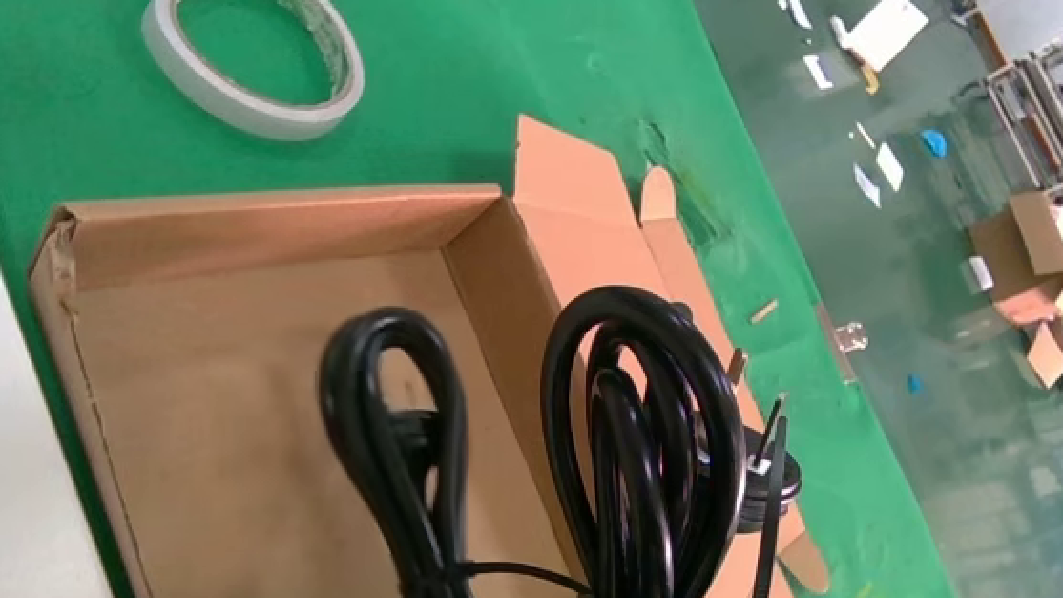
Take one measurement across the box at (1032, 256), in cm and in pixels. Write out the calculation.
Physical size ≈ 67.0 cm
Endpoints: (1031, 193), (1035, 323)
Size in the image = √((1035 - 1031)² + (323 - 193)²) = 130 px
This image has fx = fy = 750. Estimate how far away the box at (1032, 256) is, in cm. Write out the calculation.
Distance from the camera = focal length × physical size / size in the image = 750 × 67.0 / 130 = 386.5 cm
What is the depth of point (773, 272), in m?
0.63
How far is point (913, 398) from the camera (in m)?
3.00
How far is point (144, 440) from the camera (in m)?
0.25
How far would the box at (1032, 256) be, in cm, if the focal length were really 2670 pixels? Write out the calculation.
Distance from the camera = focal length × physical size / size in the image = 2670 × 67.0 / 130 = 1376.1 cm
